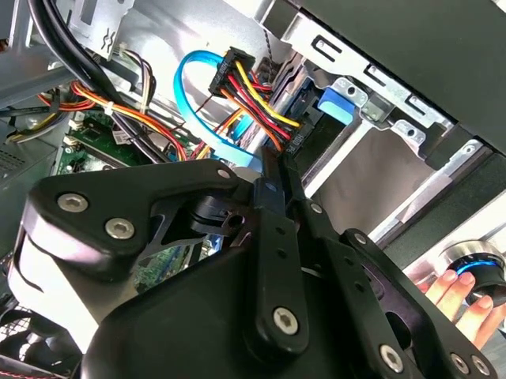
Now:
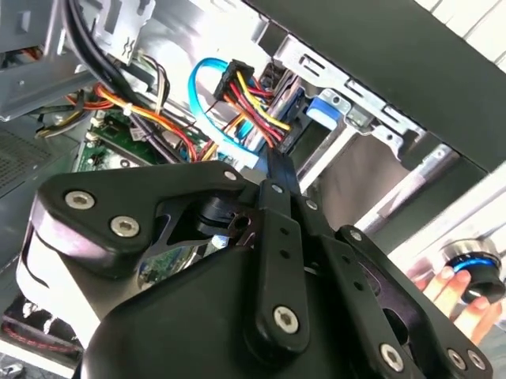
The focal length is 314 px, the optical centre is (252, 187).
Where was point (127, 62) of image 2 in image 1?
[107, 57]
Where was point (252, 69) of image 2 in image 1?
[253, 58]
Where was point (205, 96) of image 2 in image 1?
[193, 95]
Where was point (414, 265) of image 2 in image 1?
[416, 268]
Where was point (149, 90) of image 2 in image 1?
[132, 89]
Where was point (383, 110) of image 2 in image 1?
[408, 100]
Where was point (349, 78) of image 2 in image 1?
[370, 63]
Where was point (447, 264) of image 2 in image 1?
[450, 267]
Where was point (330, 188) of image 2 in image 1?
[331, 190]
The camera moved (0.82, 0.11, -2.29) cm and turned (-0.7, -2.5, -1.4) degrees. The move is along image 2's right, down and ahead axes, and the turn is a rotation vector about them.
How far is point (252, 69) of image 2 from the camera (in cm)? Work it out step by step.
In image 1: (253, 58)
Lens distortion: small
With the camera's turn undone = (253, 58) rotated by (0.7, 2.5, 1.4) degrees = (270, 54)
Disparity in x = 270 - 252 = 18 px
Pixels from centre = 270 - 252 = 18 px
Depth = (focal length * move right - pixels from centre * move ahead) / disparity = (314 * 0.82 - 18 * (-2.29)) / 18 = (257.48 - (-41.22)) / 18 = 298.7 / 18 = 16.6 cm
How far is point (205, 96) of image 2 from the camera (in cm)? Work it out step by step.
In image 1: (193, 95)
Lens distortion: small
With the camera's turn undone = (193, 95) rotated by (0.7, 2.5, 1.4) degrees = (209, 90)
Disparity in y = 90 - 96 = -6 px, too small to triangulate
Depth by eye ~ 32.7 cm
